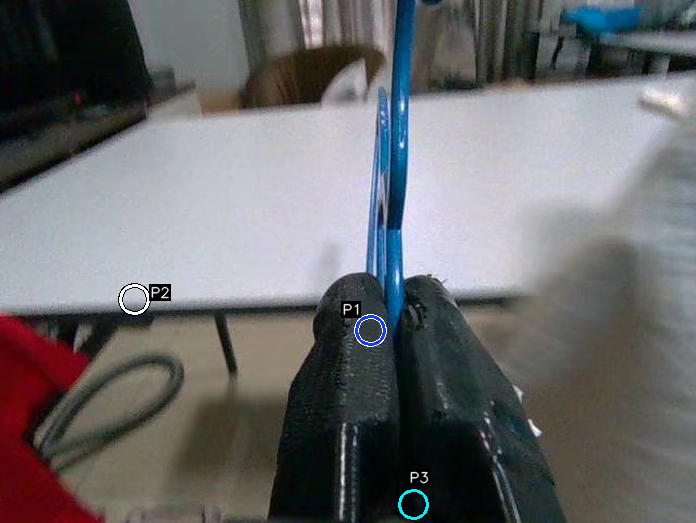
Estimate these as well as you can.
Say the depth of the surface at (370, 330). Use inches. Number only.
2.7
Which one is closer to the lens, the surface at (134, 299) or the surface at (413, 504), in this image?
surface at (413, 504)
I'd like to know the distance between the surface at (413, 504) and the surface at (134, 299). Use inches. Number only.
13.8
